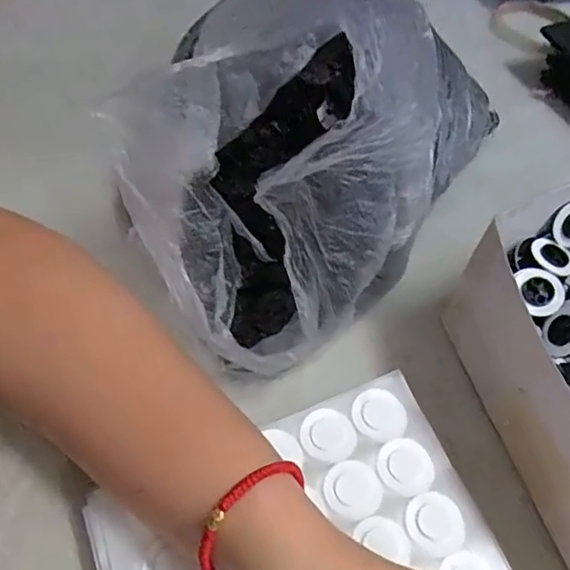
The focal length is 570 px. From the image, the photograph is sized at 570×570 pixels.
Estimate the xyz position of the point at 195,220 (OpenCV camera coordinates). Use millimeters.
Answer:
(-47, -34, 305)

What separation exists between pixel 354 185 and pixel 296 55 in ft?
0.312

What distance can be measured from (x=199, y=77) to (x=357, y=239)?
4.33 inches

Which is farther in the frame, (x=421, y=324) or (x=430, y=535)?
(x=421, y=324)

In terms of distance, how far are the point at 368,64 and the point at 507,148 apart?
0.317m

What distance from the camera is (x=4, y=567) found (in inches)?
10.77

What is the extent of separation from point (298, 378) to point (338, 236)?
0.311ft

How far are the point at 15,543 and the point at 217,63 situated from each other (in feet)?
0.828

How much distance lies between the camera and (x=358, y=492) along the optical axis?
267 millimetres

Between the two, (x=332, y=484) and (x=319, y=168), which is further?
(x=332, y=484)

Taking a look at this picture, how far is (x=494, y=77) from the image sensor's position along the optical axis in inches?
20.70

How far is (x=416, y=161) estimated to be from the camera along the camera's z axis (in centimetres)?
27.6

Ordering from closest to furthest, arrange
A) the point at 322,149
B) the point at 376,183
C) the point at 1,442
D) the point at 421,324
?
the point at 322,149, the point at 376,183, the point at 1,442, the point at 421,324

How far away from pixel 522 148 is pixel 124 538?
1.467ft

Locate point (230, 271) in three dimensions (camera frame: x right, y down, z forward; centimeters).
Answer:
(-3.0, -0.8, 31.7)

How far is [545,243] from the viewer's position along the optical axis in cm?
31.1

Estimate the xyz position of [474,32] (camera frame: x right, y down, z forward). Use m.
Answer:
(0.191, -0.255, 0.574)

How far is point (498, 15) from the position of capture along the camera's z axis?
56.5 cm

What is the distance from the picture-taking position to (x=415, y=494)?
26.7 centimetres

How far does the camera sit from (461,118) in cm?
39.9

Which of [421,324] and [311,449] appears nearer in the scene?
[311,449]

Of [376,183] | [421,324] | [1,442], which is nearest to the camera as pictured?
[376,183]

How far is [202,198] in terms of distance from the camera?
11.90 inches
